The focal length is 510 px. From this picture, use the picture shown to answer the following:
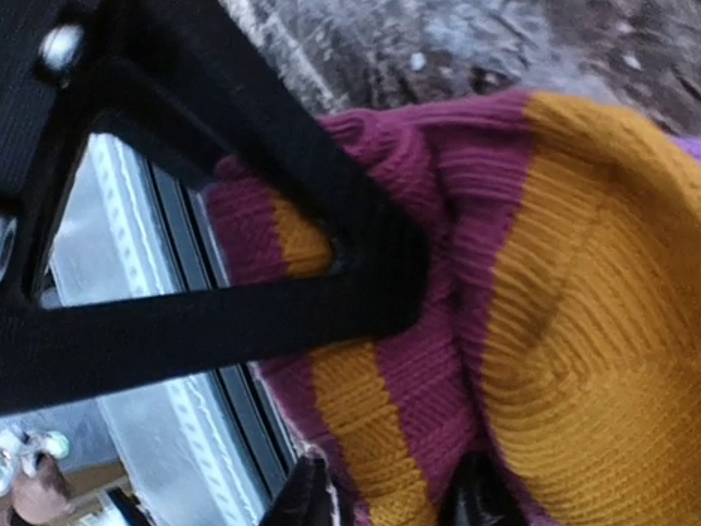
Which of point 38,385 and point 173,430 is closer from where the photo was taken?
point 38,385

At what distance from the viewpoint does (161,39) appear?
0.06 m

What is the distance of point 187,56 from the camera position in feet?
0.19

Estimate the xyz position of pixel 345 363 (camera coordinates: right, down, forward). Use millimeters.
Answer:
(-1, 14, 73)

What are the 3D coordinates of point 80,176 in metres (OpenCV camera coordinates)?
(-0.181, -0.058, 0.309)

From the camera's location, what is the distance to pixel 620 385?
5.7 centimetres

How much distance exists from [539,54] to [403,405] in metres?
0.06

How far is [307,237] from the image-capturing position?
74mm

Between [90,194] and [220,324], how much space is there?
28.4 centimetres

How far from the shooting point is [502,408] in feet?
0.23

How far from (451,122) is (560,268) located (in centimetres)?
2.6

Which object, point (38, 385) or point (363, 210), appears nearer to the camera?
point (38, 385)

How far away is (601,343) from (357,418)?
0.04 m

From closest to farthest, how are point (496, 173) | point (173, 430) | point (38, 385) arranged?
point (38, 385) < point (496, 173) < point (173, 430)

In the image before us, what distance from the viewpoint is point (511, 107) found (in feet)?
0.21

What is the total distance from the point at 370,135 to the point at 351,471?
2.01 inches

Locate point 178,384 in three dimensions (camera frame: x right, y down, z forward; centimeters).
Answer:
(-8.8, 6.1, 24.7)

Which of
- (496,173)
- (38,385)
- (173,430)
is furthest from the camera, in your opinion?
(173,430)

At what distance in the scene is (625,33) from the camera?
0.06 metres

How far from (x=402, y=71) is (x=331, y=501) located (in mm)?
76

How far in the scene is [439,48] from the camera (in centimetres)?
8.4

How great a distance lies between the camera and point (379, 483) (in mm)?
72

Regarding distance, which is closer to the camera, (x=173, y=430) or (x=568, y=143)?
(x=568, y=143)
